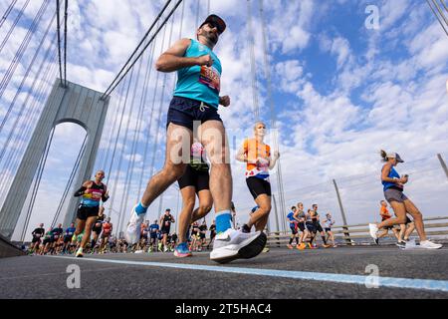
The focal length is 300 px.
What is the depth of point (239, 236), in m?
1.809
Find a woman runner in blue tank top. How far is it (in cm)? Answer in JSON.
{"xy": [399, 201], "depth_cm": 400.9}
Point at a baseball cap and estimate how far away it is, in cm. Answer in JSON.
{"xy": [215, 22], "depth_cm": 252.0}
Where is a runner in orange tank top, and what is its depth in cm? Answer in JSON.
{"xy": [258, 175], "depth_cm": 392.2}
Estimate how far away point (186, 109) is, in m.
2.276
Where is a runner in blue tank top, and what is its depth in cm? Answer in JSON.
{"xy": [209, 134], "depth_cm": 219.8}
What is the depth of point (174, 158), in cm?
230.7
